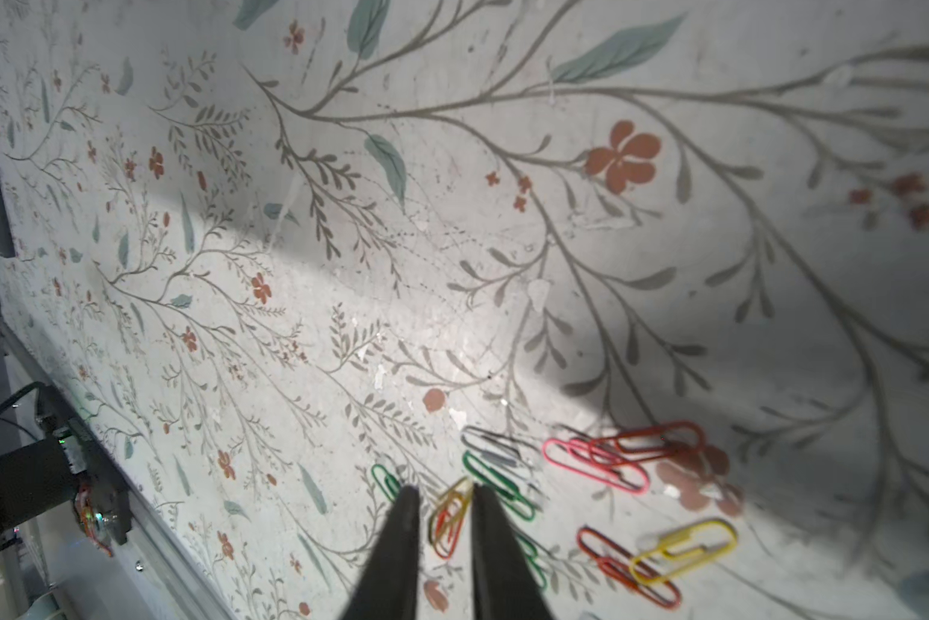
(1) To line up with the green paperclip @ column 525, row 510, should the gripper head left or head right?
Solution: right
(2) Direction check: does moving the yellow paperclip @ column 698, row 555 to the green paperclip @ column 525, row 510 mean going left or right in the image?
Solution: left
